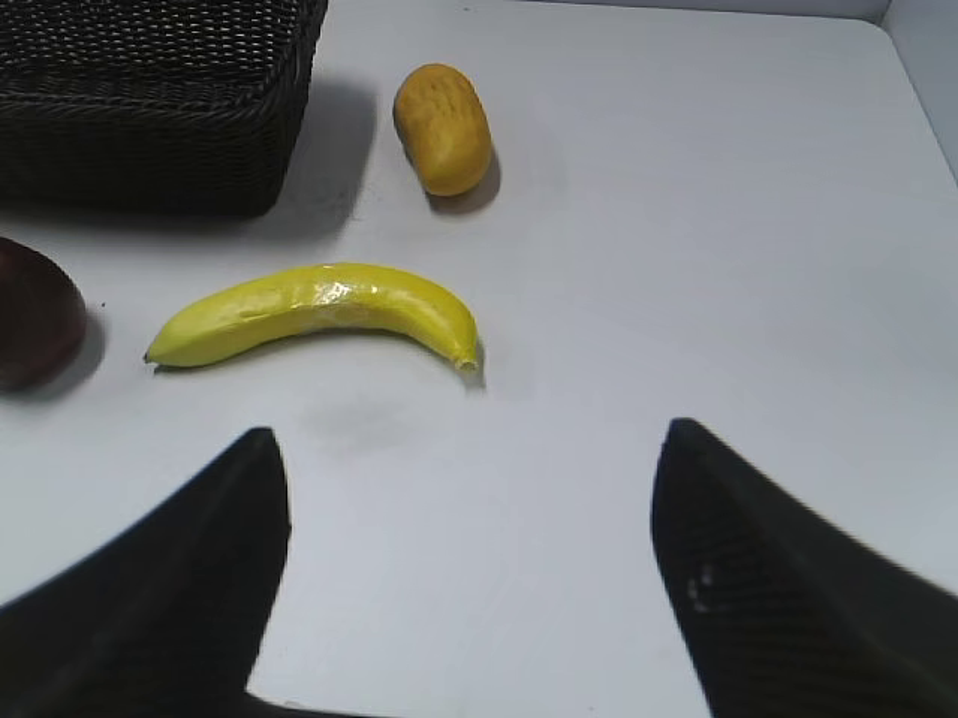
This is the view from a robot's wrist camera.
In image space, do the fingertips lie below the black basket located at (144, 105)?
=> yes
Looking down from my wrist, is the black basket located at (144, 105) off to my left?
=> yes
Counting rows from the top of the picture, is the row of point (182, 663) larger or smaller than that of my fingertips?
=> larger
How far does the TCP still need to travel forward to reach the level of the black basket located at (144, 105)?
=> about 35.1 centimeters
